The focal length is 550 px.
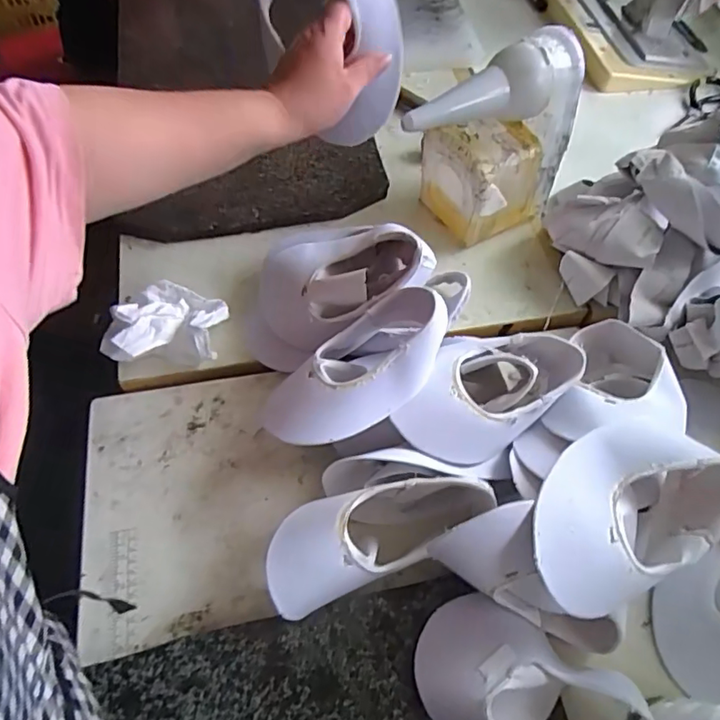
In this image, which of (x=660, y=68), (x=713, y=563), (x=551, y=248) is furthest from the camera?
(x=660, y=68)

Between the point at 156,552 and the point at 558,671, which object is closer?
the point at 558,671

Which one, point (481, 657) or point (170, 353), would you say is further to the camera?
point (170, 353)

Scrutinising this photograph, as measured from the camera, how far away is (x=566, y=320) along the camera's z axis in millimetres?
636

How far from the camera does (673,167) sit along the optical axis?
1.929 feet

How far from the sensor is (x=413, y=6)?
35.35 inches

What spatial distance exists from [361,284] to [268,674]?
1.114 ft

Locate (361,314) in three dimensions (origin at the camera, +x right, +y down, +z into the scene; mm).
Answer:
(2, -42, 514)

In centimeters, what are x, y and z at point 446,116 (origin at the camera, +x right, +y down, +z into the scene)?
(8.5, -24.0, 54.7)

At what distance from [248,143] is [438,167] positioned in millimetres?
261

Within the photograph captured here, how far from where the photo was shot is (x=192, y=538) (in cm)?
50.1

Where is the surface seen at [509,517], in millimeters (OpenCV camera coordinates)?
(104, 109, 378)

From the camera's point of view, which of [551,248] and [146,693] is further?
[551,248]

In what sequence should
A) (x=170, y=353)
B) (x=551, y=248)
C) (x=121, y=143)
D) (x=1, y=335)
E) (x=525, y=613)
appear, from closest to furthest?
1. (x=1, y=335)
2. (x=121, y=143)
3. (x=525, y=613)
4. (x=170, y=353)
5. (x=551, y=248)

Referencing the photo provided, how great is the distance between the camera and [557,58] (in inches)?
21.59

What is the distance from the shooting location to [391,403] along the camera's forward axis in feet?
1.568

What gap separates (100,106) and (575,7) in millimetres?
865

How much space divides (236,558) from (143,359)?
23.4 centimetres

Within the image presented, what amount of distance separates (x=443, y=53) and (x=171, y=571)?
822 millimetres

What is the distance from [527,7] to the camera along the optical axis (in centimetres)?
96.7

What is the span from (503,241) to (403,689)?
501 millimetres

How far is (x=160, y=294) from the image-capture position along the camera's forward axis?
0.590m

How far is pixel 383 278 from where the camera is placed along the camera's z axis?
1.734ft
